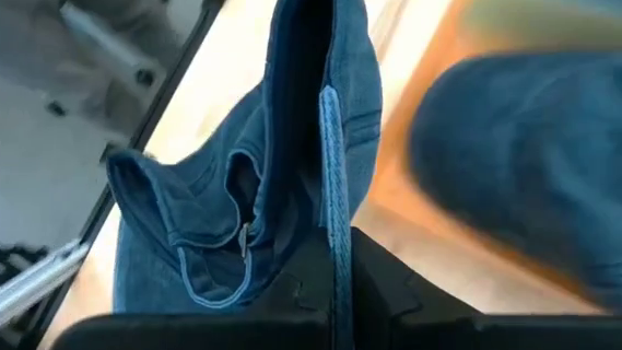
> How far back from the lens is the denim fabric at column 276, row 179?
The z-distance from the camera to the denim fabric at column 276, row 179 is 126 millimetres.
> How far does point column 408, row 191 lie from the point of view of this shot?
The distance between the lens and point column 408, row 191 is 297 millimetres.
> Please tell me whether point column 476, row 34 or point column 313, row 260 is farther from the camera.
Comparing point column 476, row 34 with point column 313, row 260, the object at greater depth is point column 476, row 34.
> What's the depth to point column 49, row 315?
Point column 49, row 315 appears at a camera distance of 318 millimetres.
> Which is farther from the spot the photo was taken from, point column 525, row 316 or point column 50, row 280?
Of point column 525, row 316 and point column 50, row 280, the one sitting further away is point column 50, row 280.
> Depth of point column 576, row 0 from the viewer?
The depth of point column 576, row 0 is 282 millimetres.
> distance point column 408, row 191 and point column 525, row 316
From point column 408, row 191 to point column 525, row 316 it is 265 millimetres.
> Using depth, how far is the denim fabric at column 276, row 179 from point column 313, row 260?
The 3D distance between the denim fabric at column 276, row 179 and point column 313, row 260 comes to 52 millimetres.
